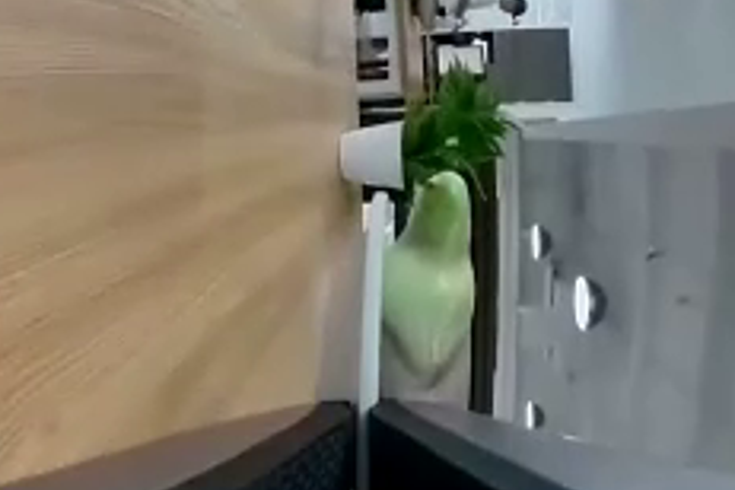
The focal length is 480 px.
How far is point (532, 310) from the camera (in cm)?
664.4
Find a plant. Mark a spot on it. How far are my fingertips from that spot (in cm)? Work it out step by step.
Where the fingertips would meet: at (391, 396), depth ≈ 11.0 cm
Plant: at (462, 128), depth ≈ 66.5 cm
Forward = object depth − fingertip depth = 66.5 − 11.0 = 55.5 cm
Right of the fingertips ≈ 13.9 cm
Down from the fingertips ≈ -12.0 cm
Distance = √(forward² + right² + down²) = √(55.5² + 13.9² + (-12.0)²) = 58.5 cm
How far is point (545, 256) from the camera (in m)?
6.423
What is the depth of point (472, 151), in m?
0.679
